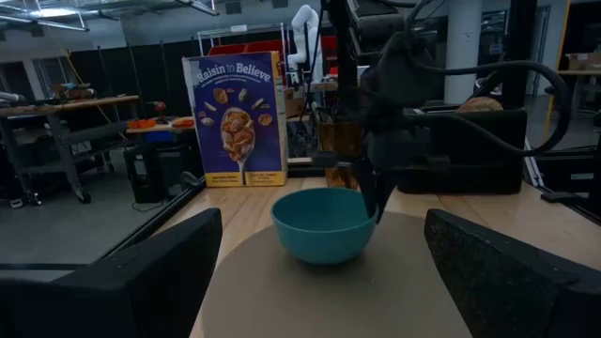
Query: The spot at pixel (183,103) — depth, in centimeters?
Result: 439.0
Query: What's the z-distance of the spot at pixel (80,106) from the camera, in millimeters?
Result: 2955
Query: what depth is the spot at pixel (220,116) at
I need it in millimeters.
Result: 700
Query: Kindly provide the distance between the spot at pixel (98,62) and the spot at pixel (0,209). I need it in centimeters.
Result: 247.2
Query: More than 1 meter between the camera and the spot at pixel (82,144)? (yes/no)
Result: yes
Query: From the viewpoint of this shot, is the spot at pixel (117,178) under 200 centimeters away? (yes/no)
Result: no
